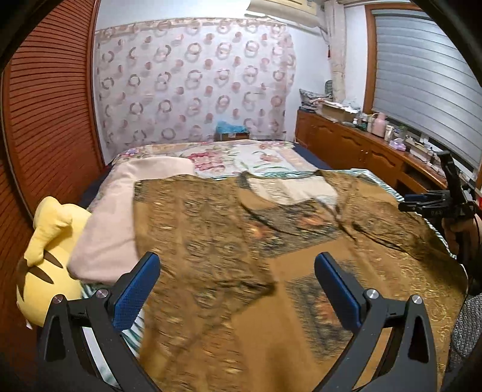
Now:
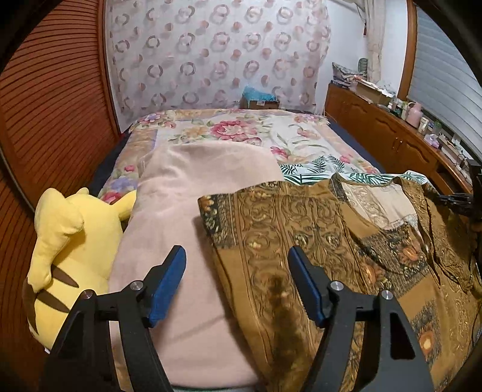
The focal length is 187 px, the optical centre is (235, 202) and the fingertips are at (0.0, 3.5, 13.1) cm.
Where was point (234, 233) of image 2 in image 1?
[146, 197]
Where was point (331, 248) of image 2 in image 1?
[217, 212]
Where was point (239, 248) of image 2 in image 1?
[148, 203]
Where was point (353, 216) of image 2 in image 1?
[251, 196]
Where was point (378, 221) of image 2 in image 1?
[280, 200]
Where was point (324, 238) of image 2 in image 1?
[213, 206]
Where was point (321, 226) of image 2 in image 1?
[212, 199]
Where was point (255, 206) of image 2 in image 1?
[163, 185]
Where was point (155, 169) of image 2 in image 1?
[118, 175]
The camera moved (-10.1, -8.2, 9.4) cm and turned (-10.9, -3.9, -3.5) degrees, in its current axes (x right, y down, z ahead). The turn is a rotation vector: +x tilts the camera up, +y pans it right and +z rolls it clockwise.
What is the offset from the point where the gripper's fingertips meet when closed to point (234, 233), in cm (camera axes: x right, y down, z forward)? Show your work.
In image 1: (146, 197)
Lens distortion: small
Without the rotation = (146, 197) rotated by (10.9, 3.9, 3.5) degrees = (161, 156)
Shift in y = 156 - 233 = -77 px
Pixels from centre = 156 - 202 = -46 px
Depth = (focal length × move down - pixels from centre × move ahead) / shift = (187 × (-8.2) - (-46) × 9.4) / (-77) = (-1533.4 - (-432.4)) / (-77) = -1101 / (-77) = 14.3 cm
Right of the camera = (x - centre x) × depth / focal length = (234 - 235) × 14.3 / 187 = -0.1 cm
Down from the camera = (y - centre y) × depth / focal length = (233 - 202) × 14.3 / 187 = 2.4 cm
Offset = (right, down, depth) - fingertips = (-0.1, 2.4, 14.3) - (0.0, 3.5, 13.1) = (-0.1, -1.1, 1.2) cm
Would closing now pinch that exact spot? maybe
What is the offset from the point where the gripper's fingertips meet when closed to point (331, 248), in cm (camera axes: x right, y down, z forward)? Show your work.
In image 1: (217, 212)
Lens distortion: too large to triangulate
Depth by eye ≈ 16.1 cm
Right of the camera ≈ 9.4 cm
Down from the camera ≈ 4.5 cm
Offset = (right, down, depth) - fingertips = (9.4, 4.5, 16.1) - (0.0, 3.5, 13.1) = (9.4, 1.0, 3.0) cm
Would closing now pinch that exact spot? no
